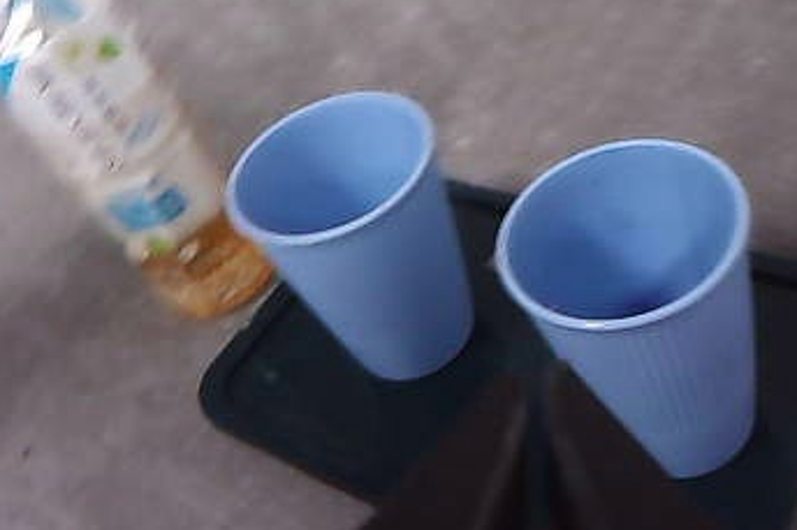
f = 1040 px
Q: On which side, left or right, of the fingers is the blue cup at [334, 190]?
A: left
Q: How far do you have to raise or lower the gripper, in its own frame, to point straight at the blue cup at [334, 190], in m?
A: down: 0.105 metres
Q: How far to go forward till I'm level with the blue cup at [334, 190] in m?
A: approx. 0.305 metres
